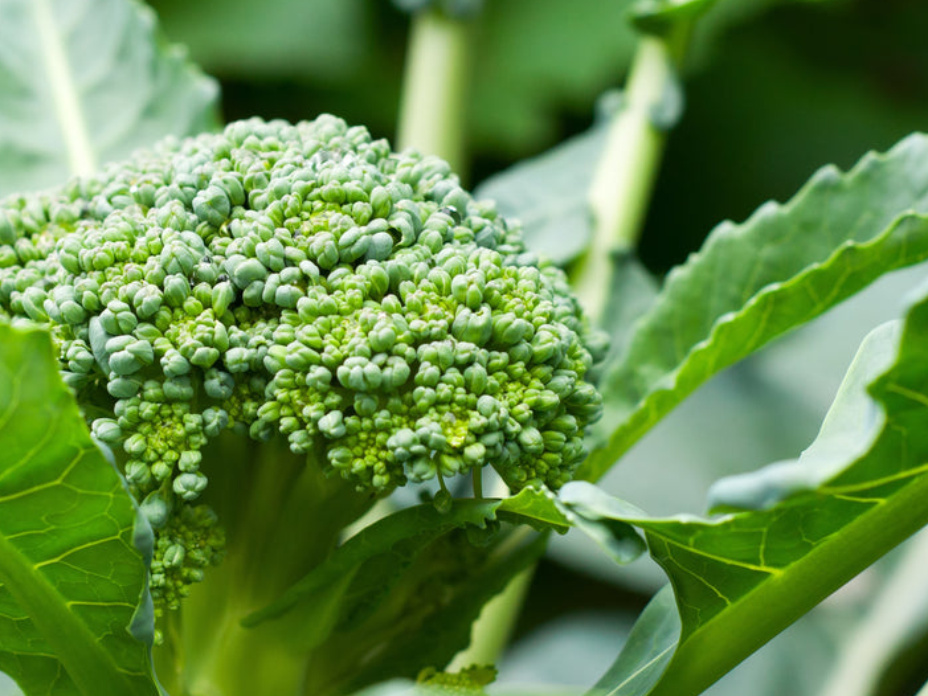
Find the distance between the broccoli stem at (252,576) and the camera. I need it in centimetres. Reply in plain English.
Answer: The depth of the broccoli stem at (252,576) is 32.7 centimetres.
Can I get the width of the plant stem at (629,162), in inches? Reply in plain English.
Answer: The breadth of the plant stem at (629,162) is about 0.5 inches.
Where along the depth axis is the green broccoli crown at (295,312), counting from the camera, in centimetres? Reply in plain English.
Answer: The camera sees the green broccoli crown at (295,312) at a depth of 29.5 centimetres.
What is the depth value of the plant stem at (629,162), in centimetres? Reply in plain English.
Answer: From where the picture was taken, the plant stem at (629,162) is about 40.5 centimetres away.
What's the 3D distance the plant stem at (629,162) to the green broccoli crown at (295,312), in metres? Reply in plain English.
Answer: Measured in 3D, the distance from the plant stem at (629,162) to the green broccoli crown at (295,312) is 0.140 metres.
